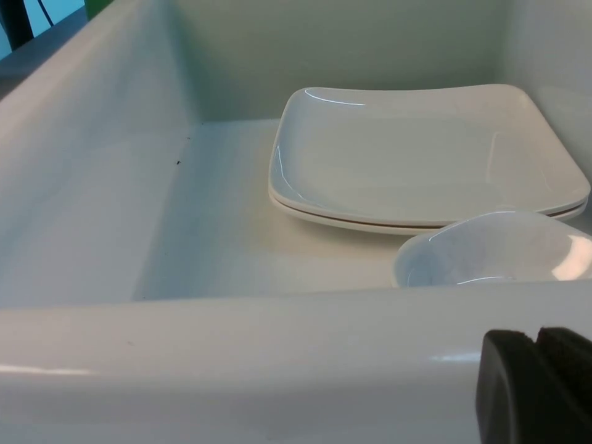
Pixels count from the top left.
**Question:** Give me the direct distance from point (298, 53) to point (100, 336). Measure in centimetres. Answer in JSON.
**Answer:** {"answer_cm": 48.9}

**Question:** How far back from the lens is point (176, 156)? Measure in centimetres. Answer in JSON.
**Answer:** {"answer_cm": 52.3}

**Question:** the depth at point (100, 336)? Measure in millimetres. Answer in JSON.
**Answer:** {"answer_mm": 132}

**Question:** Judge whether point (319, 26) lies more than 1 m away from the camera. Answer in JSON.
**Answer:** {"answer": false}

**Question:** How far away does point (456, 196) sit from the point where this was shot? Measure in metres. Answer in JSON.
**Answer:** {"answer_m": 0.431}

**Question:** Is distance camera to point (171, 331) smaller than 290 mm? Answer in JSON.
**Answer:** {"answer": true}

